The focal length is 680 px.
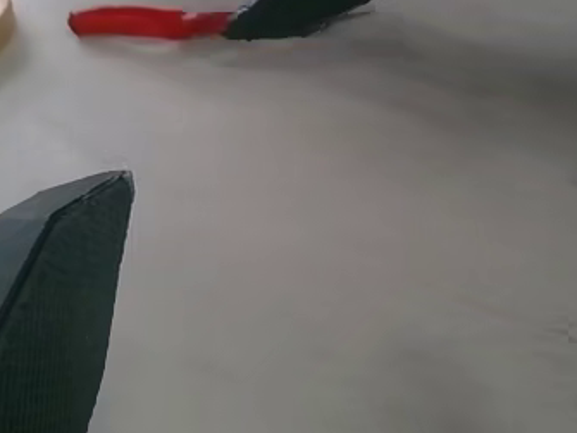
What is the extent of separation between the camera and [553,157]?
221mm

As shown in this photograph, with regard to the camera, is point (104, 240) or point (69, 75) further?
point (69, 75)

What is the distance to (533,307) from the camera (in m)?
0.167

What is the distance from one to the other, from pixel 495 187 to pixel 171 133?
0.336 feet

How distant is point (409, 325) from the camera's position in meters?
0.160

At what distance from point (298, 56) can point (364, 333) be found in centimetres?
14.0

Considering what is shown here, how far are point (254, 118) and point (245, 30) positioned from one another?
6.1cm

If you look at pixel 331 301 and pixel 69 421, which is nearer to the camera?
pixel 69 421

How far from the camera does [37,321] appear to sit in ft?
0.228

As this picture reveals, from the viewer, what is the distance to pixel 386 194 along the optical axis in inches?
7.83

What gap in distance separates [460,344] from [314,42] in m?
0.156

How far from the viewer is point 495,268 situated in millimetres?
178

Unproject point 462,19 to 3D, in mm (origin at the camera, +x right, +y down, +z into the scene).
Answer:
(79, -89, 301)

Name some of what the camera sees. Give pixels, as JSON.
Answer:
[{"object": "red cord", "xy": [130, 21]}]

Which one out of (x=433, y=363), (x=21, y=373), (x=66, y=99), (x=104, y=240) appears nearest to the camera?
(x=21, y=373)

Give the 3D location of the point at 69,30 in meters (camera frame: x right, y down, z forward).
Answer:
(-0.091, -0.078, 0.277)

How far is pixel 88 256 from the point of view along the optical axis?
84 millimetres

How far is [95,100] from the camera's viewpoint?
233 millimetres
